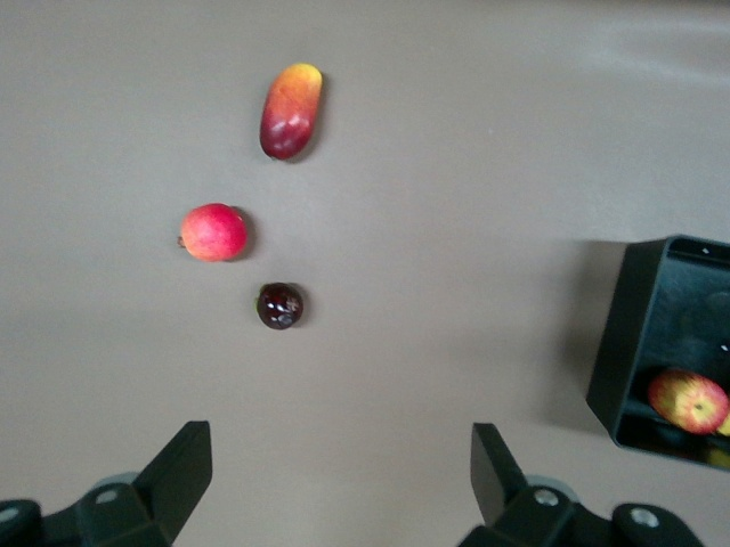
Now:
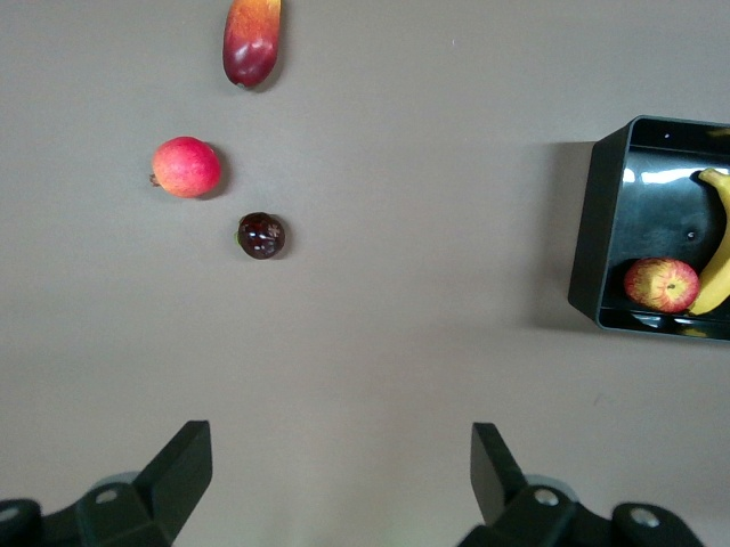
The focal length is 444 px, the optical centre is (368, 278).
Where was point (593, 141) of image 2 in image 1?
[627, 243]
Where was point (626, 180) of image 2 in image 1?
[659, 288]
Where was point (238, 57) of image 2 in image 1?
[275, 132]
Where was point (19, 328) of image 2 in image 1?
[39, 366]
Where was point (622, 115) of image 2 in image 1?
[659, 219]
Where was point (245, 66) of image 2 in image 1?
[281, 141]
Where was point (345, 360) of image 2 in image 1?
[351, 435]
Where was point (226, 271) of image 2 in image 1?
[242, 334]
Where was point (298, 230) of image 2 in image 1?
[317, 302]
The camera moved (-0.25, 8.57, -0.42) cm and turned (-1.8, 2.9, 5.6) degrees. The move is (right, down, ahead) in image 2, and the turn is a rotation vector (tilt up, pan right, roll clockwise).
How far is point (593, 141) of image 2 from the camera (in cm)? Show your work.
Match in image 1: (627, 243)
Lens distortion: small
Without the rotation = (627, 243) rotated by (1.8, -2.9, -5.6) degrees = (594, 207)
Parallax in y = 207 - 141 = 66 px
Pixels from centre = 207 - 278 = -71 px
Depth = (focal length * move down - pixels from centre * move ahead) / parallax = (444 * 8.57 - (-71) * (-0.42)) / 66 = (3805.08 - 29.82) / 66 = 3775.26 / 66 = 57.2 cm
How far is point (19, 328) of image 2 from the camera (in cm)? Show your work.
Match in image 1: (39, 366)
Lens distortion: small
Without the rotation = (39, 366) rotated by (1.8, -2.9, -5.6) degrees = (15, 389)
Parallax in y = 389 - 328 = 61 px
Pixels from centre = 389 - 278 = 111 px
Depth = (focal length * move down - pixels from centre * move ahead) / parallax = (444 * 8.57 - 111 * (-0.42)) / 61 = (3805.08 - (-46.62)) / 61 = 3851.7 / 61 = 63.1 cm
